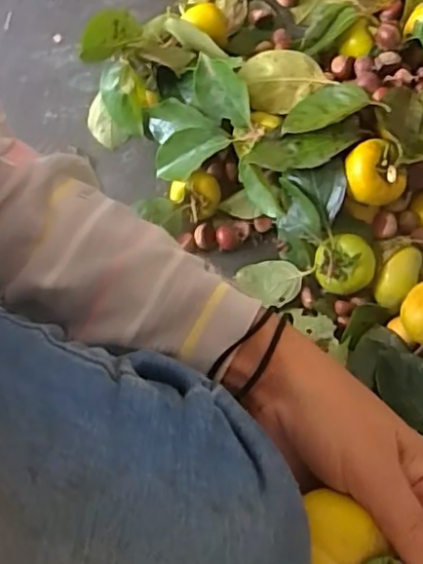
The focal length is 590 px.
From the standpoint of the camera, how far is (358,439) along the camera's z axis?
0.25 m

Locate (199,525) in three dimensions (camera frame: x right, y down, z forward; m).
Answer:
(-0.003, 0.062, 0.148)

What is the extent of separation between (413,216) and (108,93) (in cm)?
37.9

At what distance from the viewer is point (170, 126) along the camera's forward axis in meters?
0.68

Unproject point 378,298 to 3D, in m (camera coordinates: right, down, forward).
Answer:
(0.178, 0.018, 0.626)

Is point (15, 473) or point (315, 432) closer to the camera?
point (15, 473)

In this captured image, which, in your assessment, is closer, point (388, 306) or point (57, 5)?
point (388, 306)

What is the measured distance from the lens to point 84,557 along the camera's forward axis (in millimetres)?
140

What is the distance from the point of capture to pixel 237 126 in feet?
2.15

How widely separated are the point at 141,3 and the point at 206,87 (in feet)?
0.82

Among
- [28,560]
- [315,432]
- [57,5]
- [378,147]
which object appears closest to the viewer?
[28,560]

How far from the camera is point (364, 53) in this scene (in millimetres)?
659

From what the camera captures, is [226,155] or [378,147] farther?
[226,155]

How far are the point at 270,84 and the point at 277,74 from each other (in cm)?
1.3

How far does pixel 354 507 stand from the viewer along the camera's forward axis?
0.25 meters

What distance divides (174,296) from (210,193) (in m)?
0.39

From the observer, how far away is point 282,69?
642 mm

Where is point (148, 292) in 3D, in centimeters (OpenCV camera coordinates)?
(-3.1, 0.6, 29.5)

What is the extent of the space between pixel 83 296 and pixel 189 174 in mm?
397

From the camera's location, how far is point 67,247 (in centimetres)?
30.2

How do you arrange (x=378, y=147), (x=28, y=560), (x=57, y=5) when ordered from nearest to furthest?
(x=28, y=560), (x=378, y=147), (x=57, y=5)

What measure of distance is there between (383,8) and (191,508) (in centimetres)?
76.7

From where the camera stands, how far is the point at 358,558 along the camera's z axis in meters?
0.24
